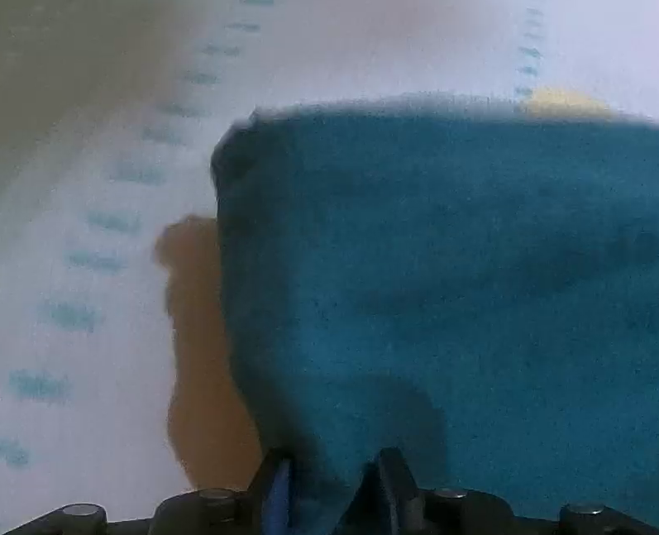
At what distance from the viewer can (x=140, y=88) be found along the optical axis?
0.278 meters

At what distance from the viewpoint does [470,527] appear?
0.088m

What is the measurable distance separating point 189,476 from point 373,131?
11.5 cm

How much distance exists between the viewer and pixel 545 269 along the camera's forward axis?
0.166 meters

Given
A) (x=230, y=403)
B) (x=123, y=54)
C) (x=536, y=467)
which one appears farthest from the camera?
(x=123, y=54)

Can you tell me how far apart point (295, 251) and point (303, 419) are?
0.044 meters

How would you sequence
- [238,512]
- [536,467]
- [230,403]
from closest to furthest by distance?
[238,512], [536,467], [230,403]

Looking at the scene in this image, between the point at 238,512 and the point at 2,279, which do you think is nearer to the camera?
the point at 238,512

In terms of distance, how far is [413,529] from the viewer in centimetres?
9.8

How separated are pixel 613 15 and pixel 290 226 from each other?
0.282 meters

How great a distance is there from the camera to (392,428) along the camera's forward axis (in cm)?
14.8

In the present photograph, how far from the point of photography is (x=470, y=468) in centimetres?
15.0

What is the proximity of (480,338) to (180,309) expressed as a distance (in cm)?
9.9

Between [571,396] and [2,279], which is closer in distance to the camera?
[571,396]

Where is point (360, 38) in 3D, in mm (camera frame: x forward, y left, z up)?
(299, -15, 117)

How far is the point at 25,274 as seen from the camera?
0.213 metres

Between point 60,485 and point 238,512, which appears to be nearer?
point 238,512

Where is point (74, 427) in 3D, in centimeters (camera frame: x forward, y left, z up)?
(17.7, 8.0, -4.9)

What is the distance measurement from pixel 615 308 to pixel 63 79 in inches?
10.76

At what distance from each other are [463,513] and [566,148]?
0.445 ft

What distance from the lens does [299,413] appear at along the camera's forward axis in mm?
145

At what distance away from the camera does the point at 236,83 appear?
0.909 feet

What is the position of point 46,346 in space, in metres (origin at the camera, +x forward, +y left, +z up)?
(0.195, 0.097, -0.025)
